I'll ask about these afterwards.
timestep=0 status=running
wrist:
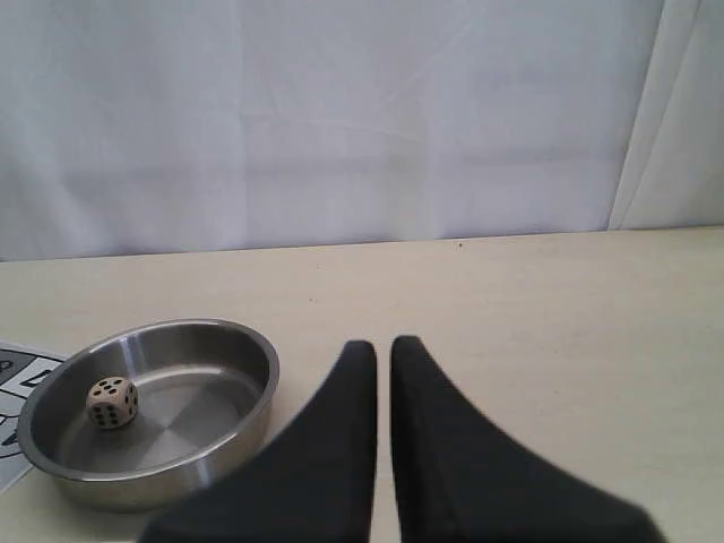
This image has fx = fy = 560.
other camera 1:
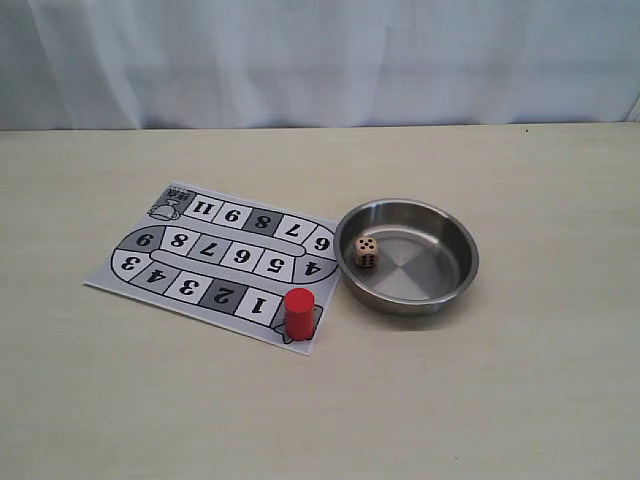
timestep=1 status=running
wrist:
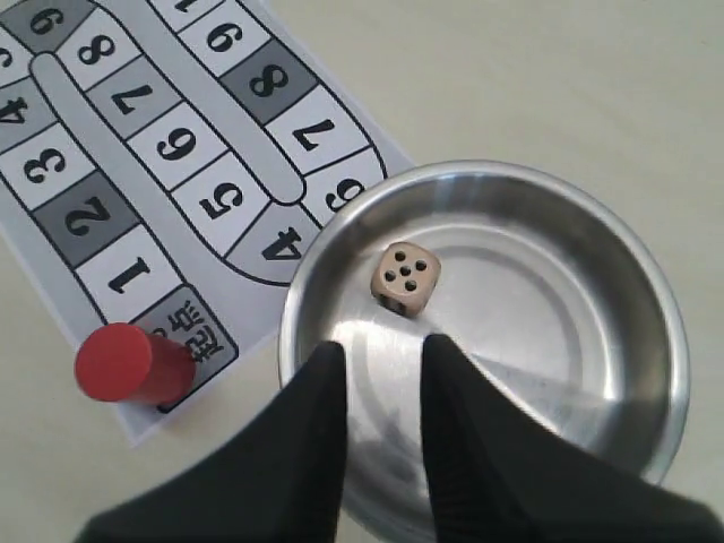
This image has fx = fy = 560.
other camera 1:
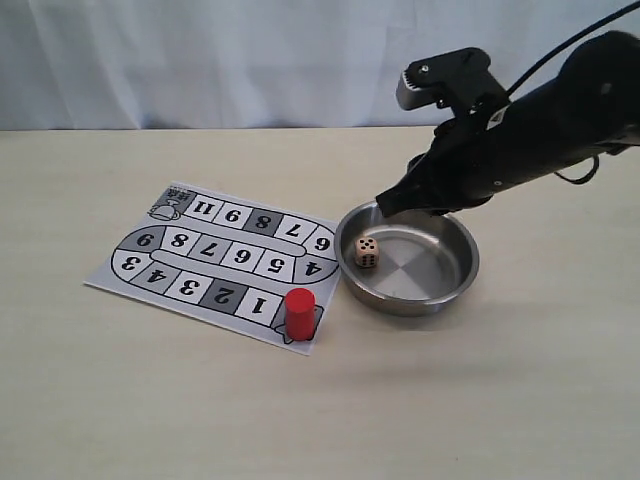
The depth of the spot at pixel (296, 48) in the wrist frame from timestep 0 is 63.8 cm.
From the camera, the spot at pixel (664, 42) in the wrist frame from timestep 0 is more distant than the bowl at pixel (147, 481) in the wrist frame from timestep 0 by 29.7 cm.
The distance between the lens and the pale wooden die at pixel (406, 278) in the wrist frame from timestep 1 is 27.2 cm.
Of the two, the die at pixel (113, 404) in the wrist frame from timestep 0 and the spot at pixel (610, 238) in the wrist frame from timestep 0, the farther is the spot at pixel (610, 238) in the wrist frame from timestep 0.
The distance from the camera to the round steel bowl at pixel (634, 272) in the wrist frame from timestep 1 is 26.4 cm.
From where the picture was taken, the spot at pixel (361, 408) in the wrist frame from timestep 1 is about 28.2 cm away.
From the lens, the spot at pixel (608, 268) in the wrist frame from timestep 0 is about 64.8 cm away.
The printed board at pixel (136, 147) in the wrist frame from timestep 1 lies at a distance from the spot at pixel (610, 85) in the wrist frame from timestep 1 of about 29.0 cm.
